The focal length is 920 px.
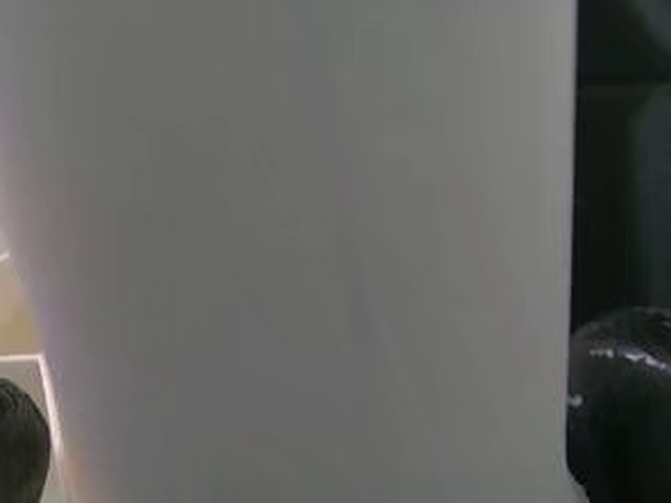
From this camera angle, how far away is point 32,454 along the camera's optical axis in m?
0.08

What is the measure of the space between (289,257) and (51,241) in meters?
0.01

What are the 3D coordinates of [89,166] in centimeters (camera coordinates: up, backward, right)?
(0.5, -5.4, -1.5)

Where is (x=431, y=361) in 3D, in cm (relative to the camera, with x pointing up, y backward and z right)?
(-0.7, -5.8, 0.6)

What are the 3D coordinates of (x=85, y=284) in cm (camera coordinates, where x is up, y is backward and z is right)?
(-0.2, -5.7, -1.6)

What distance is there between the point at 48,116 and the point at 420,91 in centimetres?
2.2

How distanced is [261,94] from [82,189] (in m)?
0.01

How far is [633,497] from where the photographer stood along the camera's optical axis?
7.7 cm

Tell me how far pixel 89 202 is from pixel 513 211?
1.02 inches

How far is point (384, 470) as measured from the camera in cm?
6.1

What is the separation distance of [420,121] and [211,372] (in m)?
0.02

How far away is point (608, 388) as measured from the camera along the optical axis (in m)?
0.08

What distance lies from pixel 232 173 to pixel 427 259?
0.01 metres

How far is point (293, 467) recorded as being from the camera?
0.06 metres

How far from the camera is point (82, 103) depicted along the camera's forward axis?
53 millimetres

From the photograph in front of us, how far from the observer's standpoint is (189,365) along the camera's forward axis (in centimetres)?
5.8

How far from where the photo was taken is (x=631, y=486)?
0.08 meters

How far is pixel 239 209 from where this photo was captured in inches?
2.15
